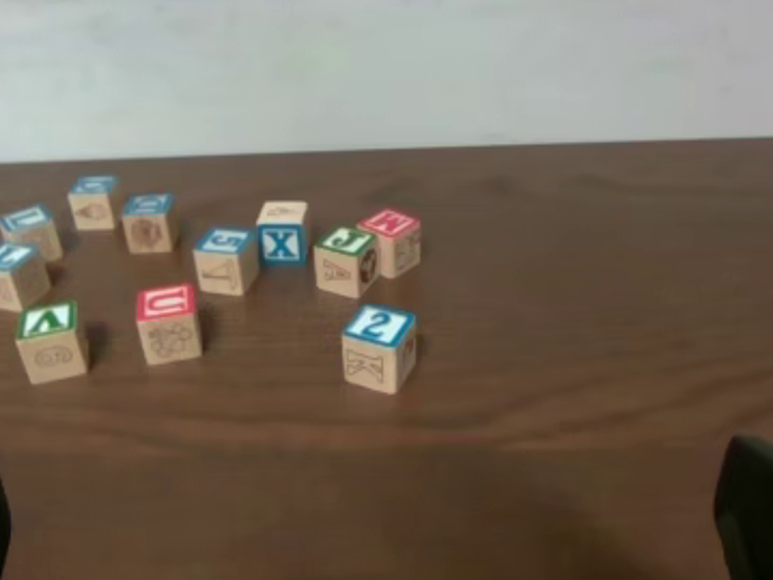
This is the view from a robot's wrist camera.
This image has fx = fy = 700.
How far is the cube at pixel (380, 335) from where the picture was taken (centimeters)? 34.4
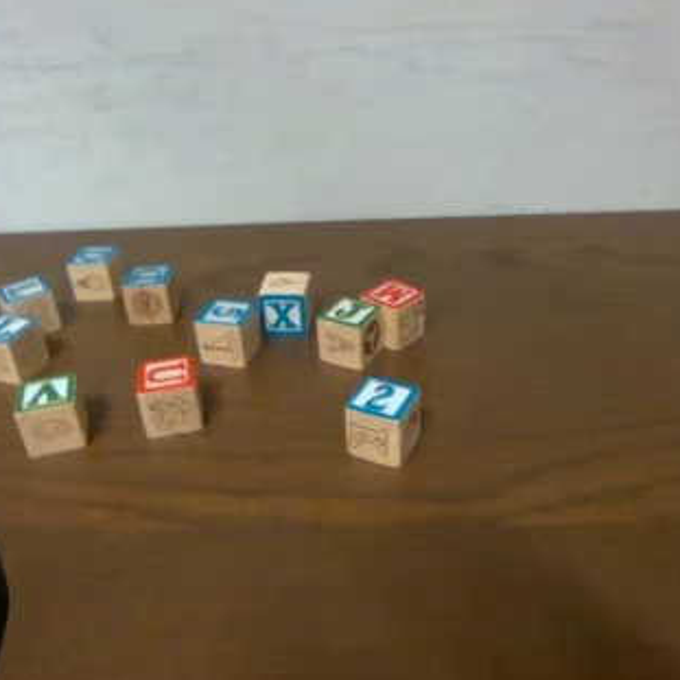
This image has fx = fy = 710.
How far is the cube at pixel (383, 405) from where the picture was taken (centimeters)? 34.5
